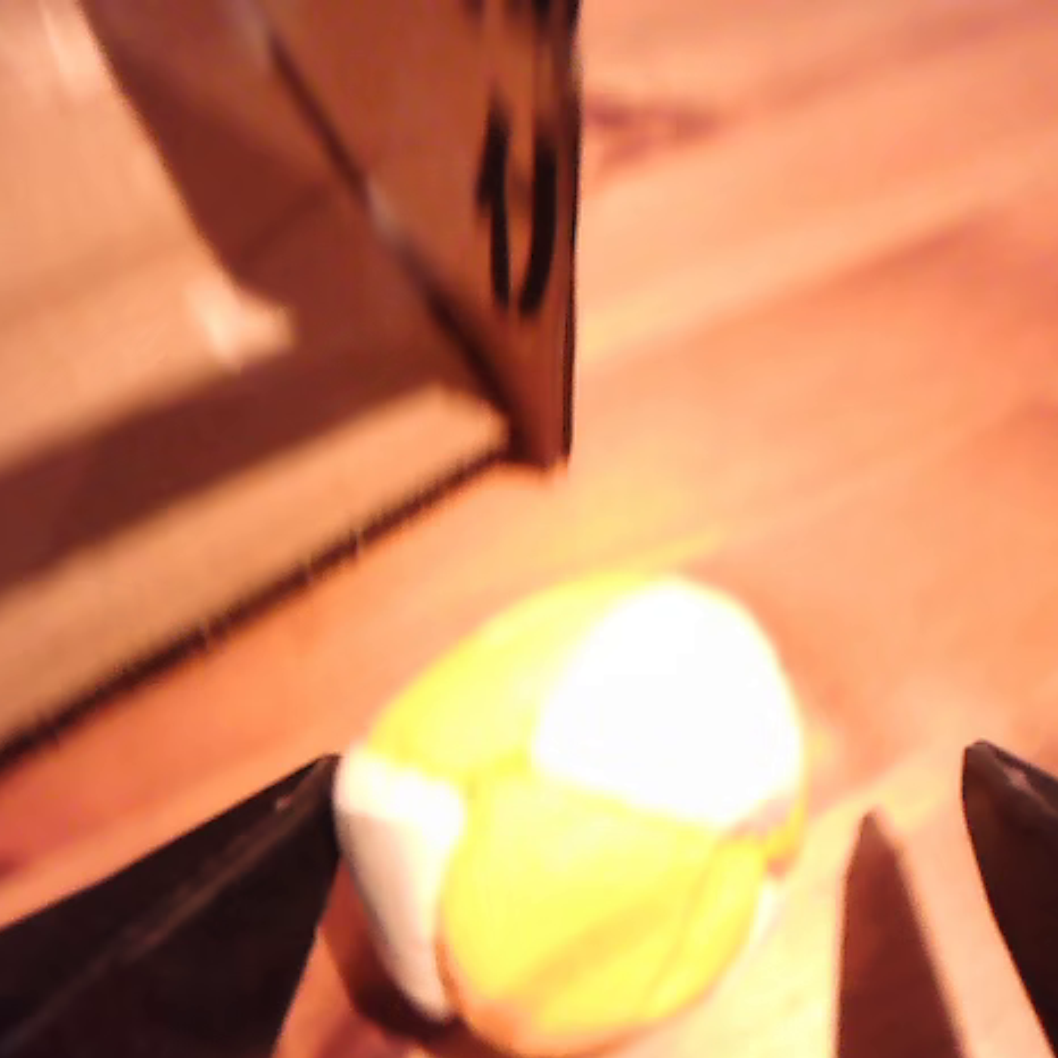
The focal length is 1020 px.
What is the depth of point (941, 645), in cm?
16.3
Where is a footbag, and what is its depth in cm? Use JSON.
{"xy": [580, 809], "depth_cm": 10.2}
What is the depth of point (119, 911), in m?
0.089
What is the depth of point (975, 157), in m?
0.230
